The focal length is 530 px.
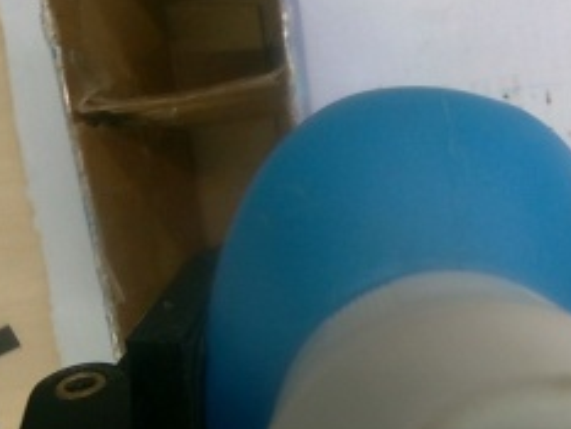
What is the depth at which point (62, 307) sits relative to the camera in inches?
17.64

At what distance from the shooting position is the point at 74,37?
26.7 cm

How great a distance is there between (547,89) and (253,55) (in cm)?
21.9

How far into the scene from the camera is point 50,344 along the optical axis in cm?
46.1

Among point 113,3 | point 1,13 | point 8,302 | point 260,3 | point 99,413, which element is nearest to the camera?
point 99,413

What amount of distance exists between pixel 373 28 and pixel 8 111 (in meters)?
0.29

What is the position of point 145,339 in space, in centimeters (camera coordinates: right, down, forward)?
(-2.2, 2.0, 8.7)

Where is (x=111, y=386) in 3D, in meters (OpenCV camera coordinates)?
(-0.026, 0.026, 0.081)

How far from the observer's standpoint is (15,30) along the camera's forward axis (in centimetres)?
43.0

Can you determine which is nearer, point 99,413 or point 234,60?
point 99,413

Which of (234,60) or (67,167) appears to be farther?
(67,167)

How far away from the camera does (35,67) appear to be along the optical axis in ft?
1.41

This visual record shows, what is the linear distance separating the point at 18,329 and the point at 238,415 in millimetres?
440

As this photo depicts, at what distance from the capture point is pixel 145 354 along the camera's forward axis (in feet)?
0.28

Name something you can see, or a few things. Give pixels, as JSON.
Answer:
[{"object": "bottle", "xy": [415, 209]}]

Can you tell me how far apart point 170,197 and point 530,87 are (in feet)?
0.89

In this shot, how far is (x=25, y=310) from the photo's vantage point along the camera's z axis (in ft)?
1.51

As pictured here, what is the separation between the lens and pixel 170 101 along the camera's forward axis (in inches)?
10.45
